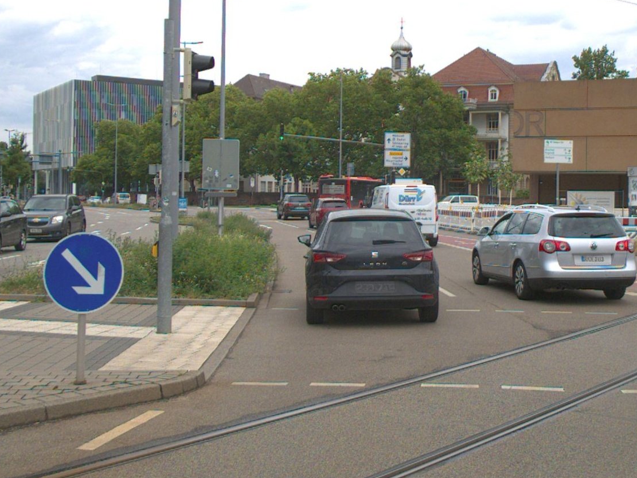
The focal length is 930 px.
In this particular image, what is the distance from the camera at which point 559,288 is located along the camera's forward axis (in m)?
13.9

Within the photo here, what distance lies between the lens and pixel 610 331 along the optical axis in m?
11.3

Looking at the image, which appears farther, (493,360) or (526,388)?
(493,360)

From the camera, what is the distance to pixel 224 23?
110 ft

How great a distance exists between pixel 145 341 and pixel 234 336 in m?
1.11

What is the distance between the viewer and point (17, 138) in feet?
236

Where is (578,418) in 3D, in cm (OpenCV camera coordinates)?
(194, 128, 686)

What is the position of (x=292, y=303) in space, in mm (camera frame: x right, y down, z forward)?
(-418, 1003, 15329)

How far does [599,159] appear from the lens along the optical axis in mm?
47676

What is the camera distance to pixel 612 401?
23.9 feet

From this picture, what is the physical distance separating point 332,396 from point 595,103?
142ft

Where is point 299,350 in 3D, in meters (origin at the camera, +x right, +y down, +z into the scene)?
(-0.21, 1.15, 10.15)

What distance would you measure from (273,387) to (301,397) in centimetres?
52

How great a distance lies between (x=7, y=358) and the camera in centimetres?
937

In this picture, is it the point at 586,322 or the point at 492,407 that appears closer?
the point at 492,407

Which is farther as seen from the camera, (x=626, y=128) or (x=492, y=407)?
(x=626, y=128)

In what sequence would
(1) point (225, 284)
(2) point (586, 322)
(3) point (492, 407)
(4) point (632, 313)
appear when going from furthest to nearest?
(1) point (225, 284) > (4) point (632, 313) > (2) point (586, 322) > (3) point (492, 407)

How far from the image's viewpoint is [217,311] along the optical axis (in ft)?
45.5

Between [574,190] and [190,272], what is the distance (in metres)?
40.6

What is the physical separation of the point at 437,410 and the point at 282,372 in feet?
7.30

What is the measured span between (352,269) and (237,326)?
200 cm

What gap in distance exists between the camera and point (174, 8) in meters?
17.5

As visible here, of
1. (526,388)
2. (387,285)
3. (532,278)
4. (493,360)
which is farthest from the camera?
(532,278)
